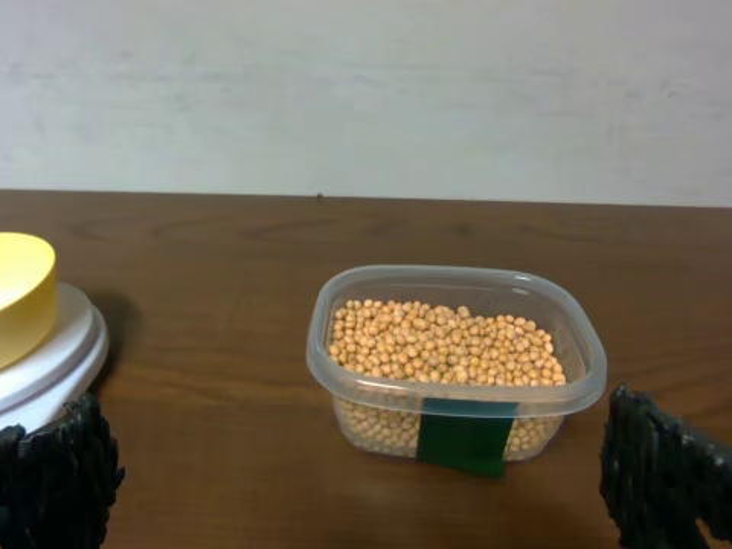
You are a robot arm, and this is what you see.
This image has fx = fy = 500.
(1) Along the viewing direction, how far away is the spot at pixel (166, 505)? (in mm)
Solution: Around 265 millimetres.
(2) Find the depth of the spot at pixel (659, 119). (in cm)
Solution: The spot at pixel (659, 119) sits about 56.2 centimetres away.
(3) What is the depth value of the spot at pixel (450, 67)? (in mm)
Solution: The spot at pixel (450, 67) sits about 537 millimetres away.
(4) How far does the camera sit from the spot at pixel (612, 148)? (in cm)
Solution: 57.9 centimetres, roughly.
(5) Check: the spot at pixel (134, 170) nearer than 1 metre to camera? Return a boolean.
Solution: True
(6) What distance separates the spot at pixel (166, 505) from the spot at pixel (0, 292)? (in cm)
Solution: I get 19.5 centimetres.
